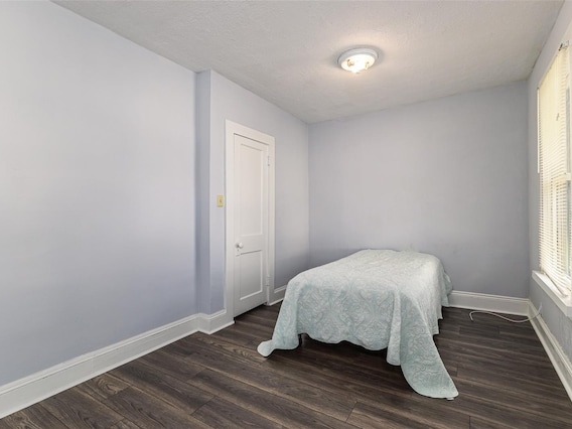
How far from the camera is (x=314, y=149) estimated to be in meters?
4.58

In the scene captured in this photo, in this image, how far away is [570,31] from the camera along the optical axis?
71.3 inches

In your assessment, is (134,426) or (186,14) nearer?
(134,426)

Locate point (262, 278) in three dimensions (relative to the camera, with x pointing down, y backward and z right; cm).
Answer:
(78, -368, -29)

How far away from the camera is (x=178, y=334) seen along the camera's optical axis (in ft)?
9.06

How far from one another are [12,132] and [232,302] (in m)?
2.23

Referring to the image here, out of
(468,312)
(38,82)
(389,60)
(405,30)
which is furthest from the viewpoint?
(468,312)

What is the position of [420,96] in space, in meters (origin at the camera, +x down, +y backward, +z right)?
(-1.39, -3.57, 1.57)

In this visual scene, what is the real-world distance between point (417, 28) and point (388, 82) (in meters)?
0.92

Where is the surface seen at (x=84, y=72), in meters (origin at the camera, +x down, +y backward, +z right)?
(-1.00, -2.12, -1.42)

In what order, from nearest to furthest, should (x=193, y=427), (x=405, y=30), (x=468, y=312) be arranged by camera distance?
(x=193, y=427)
(x=405, y=30)
(x=468, y=312)

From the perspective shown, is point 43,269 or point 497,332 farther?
point 497,332

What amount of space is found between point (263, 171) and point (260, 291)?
1448 mm

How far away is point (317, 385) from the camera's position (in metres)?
1.99

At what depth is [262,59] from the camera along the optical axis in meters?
2.71

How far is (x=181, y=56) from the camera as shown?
8.73 feet

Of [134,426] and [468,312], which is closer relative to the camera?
[134,426]

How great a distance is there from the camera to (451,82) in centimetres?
321

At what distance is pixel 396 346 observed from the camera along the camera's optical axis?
2005 millimetres

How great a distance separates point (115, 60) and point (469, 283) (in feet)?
13.5

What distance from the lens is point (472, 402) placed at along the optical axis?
178cm

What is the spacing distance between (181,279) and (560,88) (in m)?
3.27

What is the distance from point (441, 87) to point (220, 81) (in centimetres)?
238
